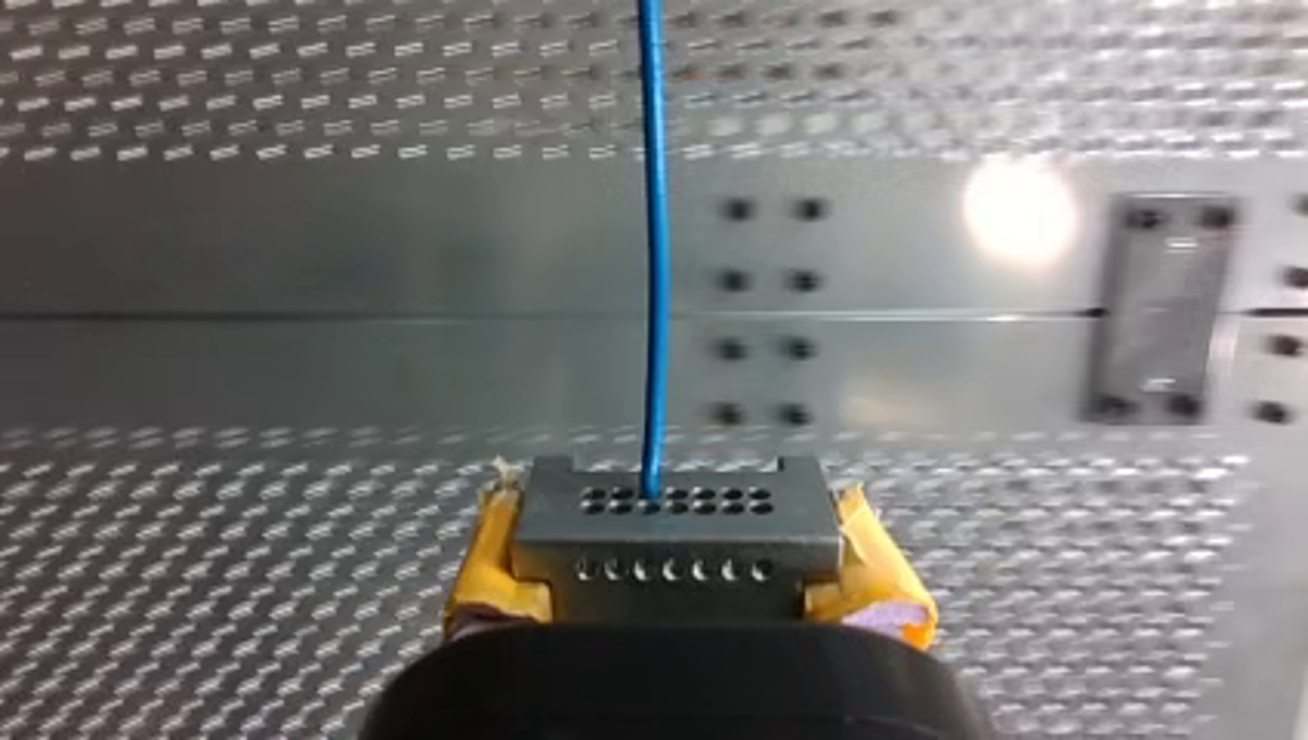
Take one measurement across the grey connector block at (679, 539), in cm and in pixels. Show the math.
True size ≈ 4.1 cm
Edges: (516, 539), (840, 539)
Size in the image = 840 - 516 = 324 px
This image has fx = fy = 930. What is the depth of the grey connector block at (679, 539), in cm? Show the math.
Depth = focal length × true size / size in the image = 930 × 4.1 / 324 = 11.8 cm
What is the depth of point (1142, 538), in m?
0.431
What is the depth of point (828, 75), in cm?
38.1
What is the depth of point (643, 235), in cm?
39.9
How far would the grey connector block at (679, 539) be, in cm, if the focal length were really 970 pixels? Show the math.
Depth = focal length × true size / size in the image = 970 × 4.1 / 324 = 12.3 cm
